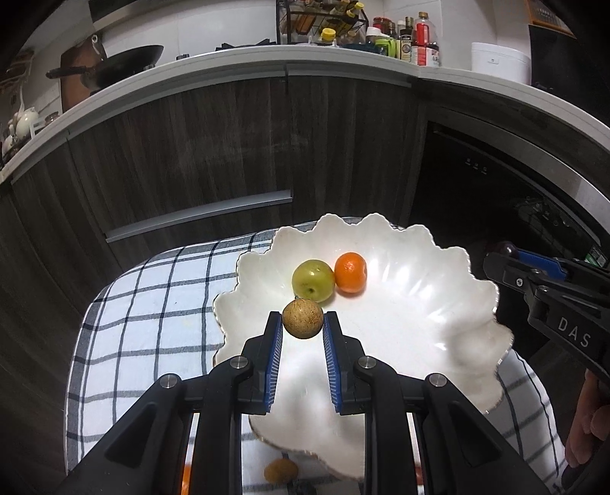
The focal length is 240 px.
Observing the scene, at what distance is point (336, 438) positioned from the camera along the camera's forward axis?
0.471 feet

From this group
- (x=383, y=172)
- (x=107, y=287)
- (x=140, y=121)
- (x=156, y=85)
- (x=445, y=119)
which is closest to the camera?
(x=107, y=287)

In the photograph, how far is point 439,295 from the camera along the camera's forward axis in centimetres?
24.4

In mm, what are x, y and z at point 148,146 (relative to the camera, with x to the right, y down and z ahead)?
(-363, -267, 419)

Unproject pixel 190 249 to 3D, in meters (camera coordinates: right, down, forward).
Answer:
(-0.184, -0.016, 0.355)

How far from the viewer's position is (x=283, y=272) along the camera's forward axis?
0.890ft

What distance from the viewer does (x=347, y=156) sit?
1.929 feet

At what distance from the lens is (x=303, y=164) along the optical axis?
573 mm

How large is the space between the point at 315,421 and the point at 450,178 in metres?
0.626

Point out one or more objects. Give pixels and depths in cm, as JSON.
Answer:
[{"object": "white scalloped bowl", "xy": [450, 304], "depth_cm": 22.9}]

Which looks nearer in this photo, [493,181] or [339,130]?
[493,181]

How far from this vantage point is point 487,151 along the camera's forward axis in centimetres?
36.3

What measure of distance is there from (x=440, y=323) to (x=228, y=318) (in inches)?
8.93

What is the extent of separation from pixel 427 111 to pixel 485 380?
0.665 m

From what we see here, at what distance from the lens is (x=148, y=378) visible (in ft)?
0.629

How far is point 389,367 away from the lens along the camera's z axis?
74mm

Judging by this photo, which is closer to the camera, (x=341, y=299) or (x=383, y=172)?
(x=341, y=299)

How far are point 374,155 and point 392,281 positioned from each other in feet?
1.528
